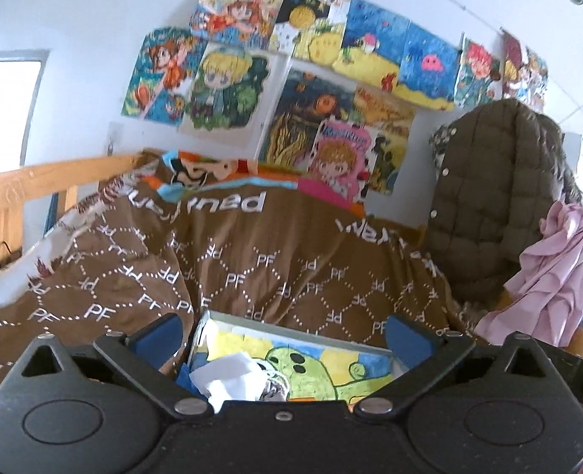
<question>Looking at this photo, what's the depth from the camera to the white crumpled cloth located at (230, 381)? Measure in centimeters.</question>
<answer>31.2</answer>
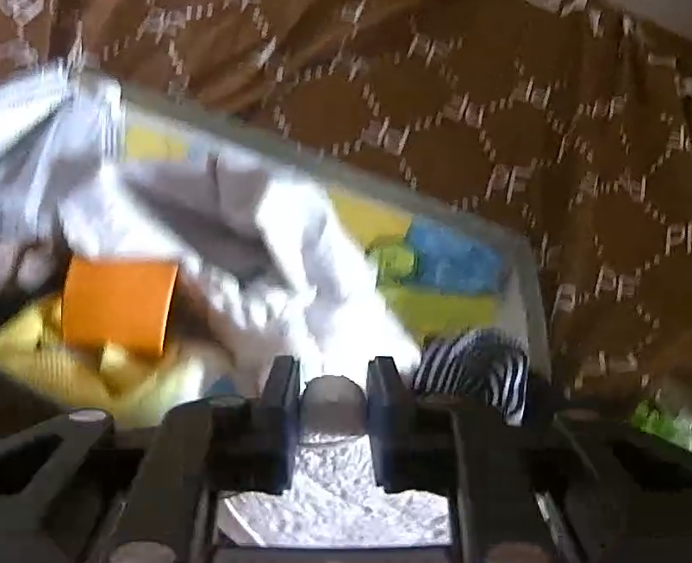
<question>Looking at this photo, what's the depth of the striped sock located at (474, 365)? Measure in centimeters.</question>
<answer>29.8</answer>
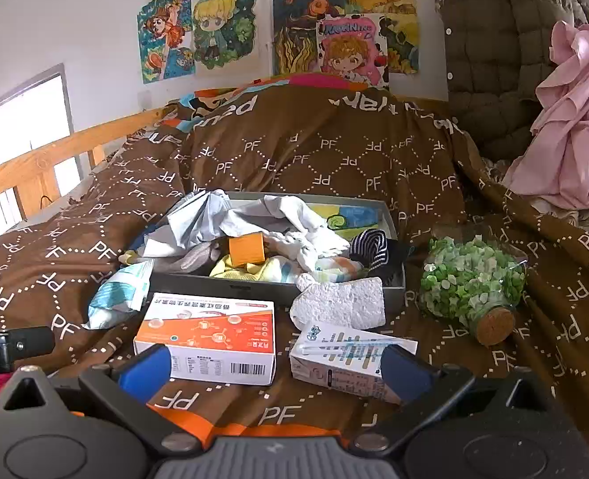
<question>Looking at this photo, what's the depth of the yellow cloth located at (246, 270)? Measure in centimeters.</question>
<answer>38.8</answer>
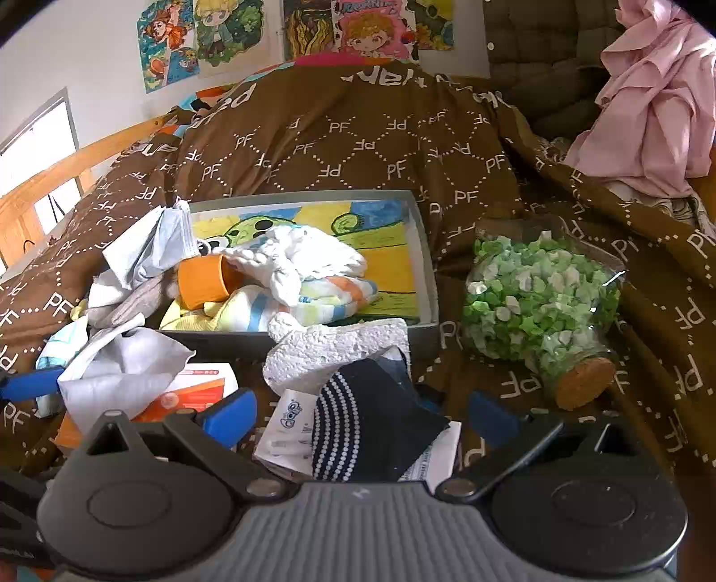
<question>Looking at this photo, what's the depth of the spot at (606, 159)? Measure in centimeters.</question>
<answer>32.7</answer>
